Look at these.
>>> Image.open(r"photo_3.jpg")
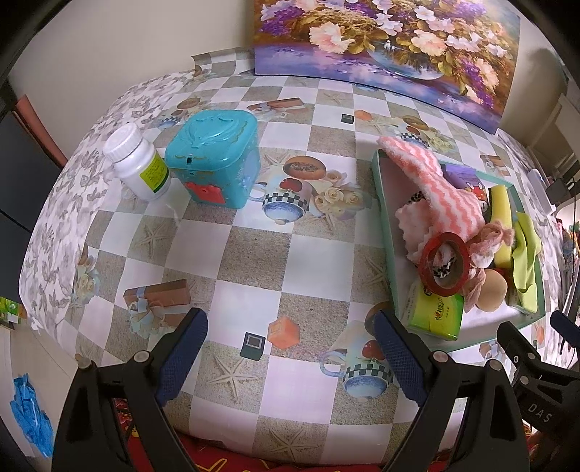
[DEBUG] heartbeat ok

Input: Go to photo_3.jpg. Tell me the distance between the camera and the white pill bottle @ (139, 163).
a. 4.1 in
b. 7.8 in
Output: b. 7.8 in
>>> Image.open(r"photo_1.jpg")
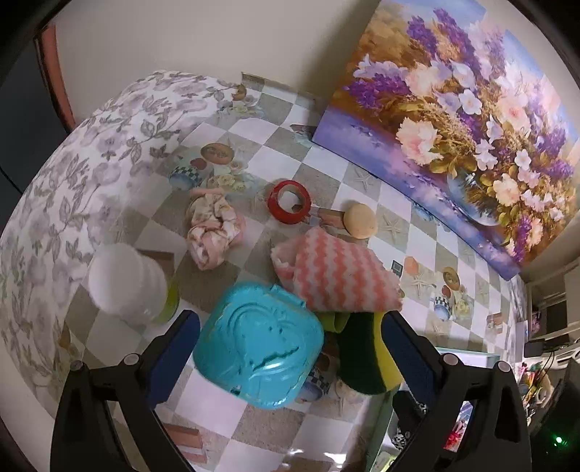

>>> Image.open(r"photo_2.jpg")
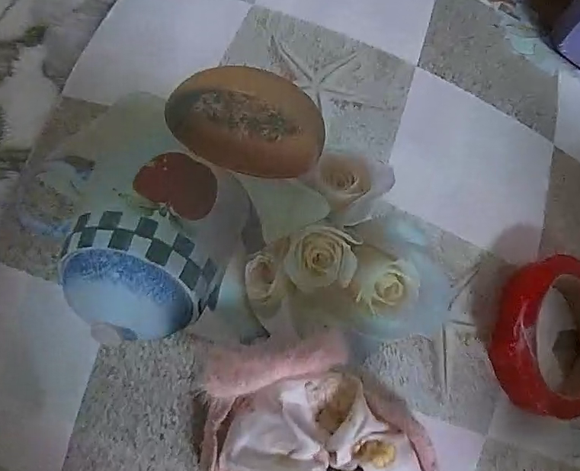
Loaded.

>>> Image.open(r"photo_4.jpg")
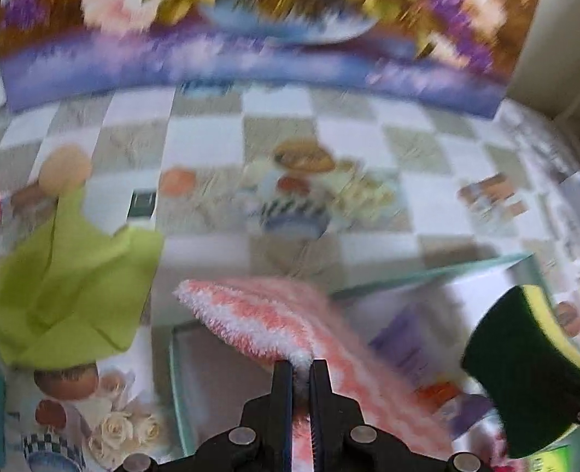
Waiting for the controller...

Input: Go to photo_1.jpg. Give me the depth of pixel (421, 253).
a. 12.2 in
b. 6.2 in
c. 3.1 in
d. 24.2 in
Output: a. 12.2 in
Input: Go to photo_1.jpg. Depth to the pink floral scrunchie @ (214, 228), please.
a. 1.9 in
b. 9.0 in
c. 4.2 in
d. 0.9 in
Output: b. 9.0 in
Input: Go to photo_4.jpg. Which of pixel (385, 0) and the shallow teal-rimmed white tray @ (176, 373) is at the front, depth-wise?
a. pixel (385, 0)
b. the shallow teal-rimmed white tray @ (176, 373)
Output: b. the shallow teal-rimmed white tray @ (176, 373)
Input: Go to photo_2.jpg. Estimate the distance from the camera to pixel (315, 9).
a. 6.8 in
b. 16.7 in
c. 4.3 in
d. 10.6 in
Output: a. 6.8 in
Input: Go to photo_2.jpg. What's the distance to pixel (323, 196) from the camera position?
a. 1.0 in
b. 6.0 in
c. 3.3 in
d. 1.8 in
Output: b. 6.0 in
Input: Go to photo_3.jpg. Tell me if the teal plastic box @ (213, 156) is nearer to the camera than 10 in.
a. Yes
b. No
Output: a. Yes
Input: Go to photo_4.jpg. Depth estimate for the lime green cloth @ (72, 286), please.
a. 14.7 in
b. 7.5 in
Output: b. 7.5 in
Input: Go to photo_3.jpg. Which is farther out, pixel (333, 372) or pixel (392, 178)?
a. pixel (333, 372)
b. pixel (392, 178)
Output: b. pixel (392, 178)
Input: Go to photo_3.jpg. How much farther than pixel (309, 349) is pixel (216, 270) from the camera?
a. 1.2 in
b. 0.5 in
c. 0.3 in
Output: a. 1.2 in
